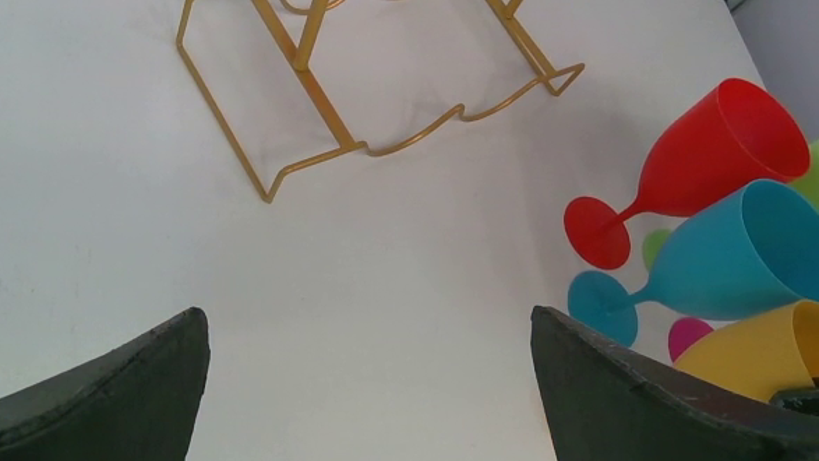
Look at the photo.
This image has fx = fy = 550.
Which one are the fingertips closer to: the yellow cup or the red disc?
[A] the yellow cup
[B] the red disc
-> A
